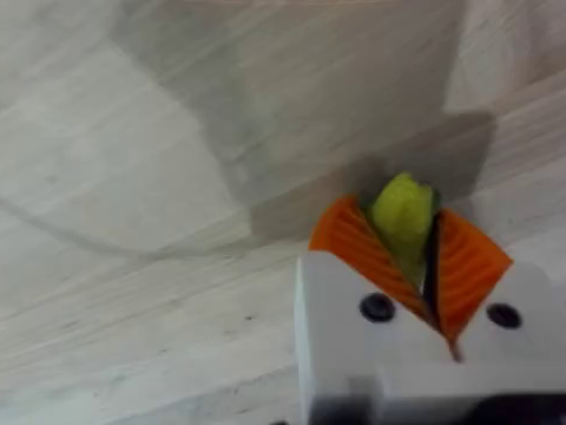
[request] Which one is less deep in the scene, the spot at pixel (x=364, y=43) or the spot at pixel (x=24, y=318)?
[reply] The spot at pixel (x=364, y=43)
[request] Which of the two, the spot at pixel (x=139, y=352) or the spot at pixel (x=515, y=234), is further from the camera?
[reply] The spot at pixel (x=139, y=352)
[request] Give me the range from the camera to the spot at pixel (x=92, y=169). Report lengths in cm.
[reply] 16.4 cm
[request] So how far away from us is the spot at pixel (x=93, y=223) in this picture, in cm?
[reply] 18.1 cm
[request] Length of the straight line joining the spot at pixel (x=139, y=352) and the spot at pixel (x=24, y=318), in cm?
[reply] 6.2 cm
